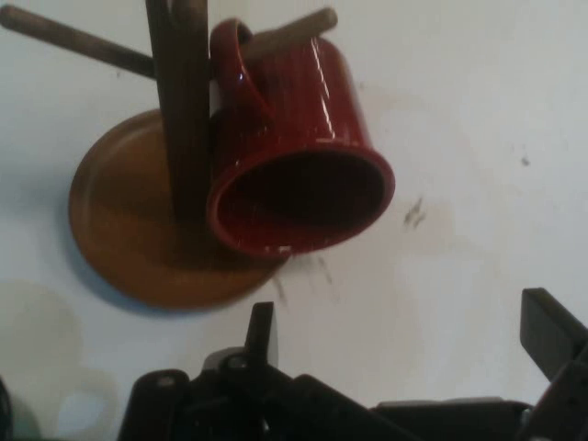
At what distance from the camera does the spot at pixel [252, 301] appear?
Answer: about 351 mm
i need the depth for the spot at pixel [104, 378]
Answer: about 319 mm
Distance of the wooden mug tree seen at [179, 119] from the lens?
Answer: about 270 mm
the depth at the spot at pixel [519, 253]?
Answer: about 392 mm
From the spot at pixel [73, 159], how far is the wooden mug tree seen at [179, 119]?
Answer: about 148 mm
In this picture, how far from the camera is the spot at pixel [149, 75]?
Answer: about 257 mm
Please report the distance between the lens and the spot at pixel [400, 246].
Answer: about 383 mm
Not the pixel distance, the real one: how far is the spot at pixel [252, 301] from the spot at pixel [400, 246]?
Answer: about 110 mm
